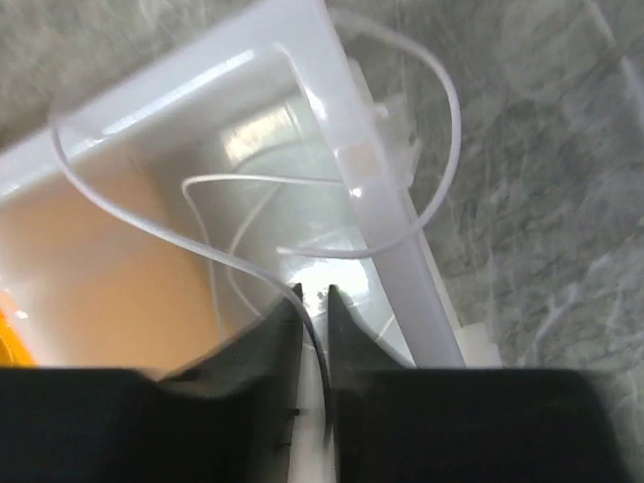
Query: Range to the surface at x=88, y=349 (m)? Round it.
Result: 0.14 m
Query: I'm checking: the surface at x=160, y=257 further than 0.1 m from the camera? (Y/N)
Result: Y
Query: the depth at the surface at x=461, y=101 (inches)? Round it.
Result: 6 in
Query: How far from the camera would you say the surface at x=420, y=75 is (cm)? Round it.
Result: 15 cm
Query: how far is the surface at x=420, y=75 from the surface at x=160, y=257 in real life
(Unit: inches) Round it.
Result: 5 in
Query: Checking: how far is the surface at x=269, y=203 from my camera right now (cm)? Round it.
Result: 18 cm
